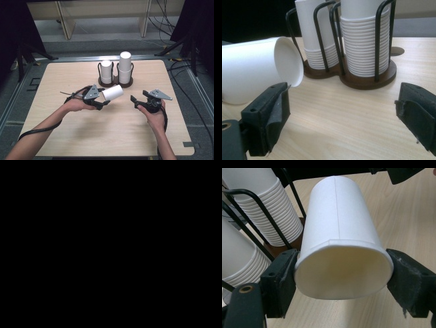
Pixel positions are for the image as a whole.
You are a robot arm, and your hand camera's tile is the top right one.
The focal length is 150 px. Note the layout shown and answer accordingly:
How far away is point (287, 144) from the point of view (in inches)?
7.51

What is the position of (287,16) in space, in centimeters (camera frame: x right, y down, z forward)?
(-7.9, -12.0, 27.6)

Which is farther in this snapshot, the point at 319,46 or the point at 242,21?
the point at 242,21

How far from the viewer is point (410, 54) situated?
30.2 centimetres

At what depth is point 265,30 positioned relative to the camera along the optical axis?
4.614ft

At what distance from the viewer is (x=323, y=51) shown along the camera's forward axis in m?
0.271

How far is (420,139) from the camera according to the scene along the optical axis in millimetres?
75

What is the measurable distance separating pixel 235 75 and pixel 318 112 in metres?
0.126

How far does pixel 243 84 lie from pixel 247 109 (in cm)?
9.0

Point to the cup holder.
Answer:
(362,80)

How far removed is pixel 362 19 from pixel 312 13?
97mm

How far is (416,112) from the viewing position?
3.06 inches

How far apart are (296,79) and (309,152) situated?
0.091m

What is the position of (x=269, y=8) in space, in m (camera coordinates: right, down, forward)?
(-0.563, -0.685, 1.380)

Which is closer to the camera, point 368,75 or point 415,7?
point 368,75

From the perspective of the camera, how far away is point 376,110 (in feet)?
0.673

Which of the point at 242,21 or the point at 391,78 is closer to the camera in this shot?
the point at 391,78

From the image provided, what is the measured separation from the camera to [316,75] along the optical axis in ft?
0.971
